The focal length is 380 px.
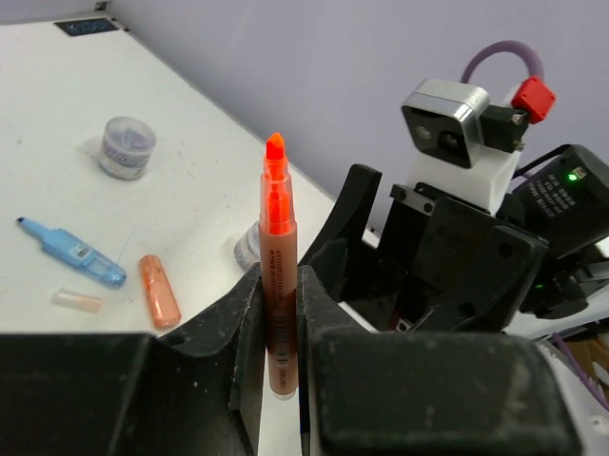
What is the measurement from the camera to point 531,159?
60.0 centimetres

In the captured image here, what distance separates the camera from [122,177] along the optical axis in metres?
0.46

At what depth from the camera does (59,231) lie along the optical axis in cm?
37.4

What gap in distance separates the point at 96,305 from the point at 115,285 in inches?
1.05

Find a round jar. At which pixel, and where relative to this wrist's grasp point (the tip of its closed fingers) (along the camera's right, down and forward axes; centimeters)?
[127,146], offset (-19.3, -11.6, 28.6)

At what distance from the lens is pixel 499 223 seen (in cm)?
18.7

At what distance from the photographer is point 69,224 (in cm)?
39.7

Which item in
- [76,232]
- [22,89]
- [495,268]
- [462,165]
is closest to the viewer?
[495,268]

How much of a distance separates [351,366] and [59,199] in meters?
0.46

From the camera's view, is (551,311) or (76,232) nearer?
(551,311)

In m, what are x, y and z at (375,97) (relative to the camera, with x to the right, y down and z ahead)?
(0.134, -0.230, 0.638)

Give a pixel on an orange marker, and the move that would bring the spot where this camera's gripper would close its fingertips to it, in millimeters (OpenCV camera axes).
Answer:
(276, 228), offset (0, -18, -47)

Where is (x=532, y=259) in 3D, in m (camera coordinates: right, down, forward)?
(0.105, 0.013, 0.165)

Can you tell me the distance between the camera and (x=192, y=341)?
0.07m

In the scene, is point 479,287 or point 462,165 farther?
point 462,165

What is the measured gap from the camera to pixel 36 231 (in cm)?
36.4

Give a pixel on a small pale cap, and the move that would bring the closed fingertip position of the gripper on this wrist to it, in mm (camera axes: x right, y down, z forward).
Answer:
[76,301], offset (-206, 50, 205)

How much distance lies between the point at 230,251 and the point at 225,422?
0.44 m

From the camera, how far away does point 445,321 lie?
176mm

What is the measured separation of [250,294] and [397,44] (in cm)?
59.7
